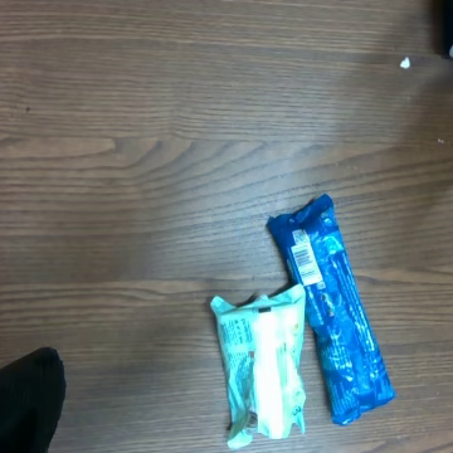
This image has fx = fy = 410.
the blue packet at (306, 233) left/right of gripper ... right
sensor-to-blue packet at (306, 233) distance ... 14 inches
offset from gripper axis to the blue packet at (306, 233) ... 1 inch to the right, 3 inches down
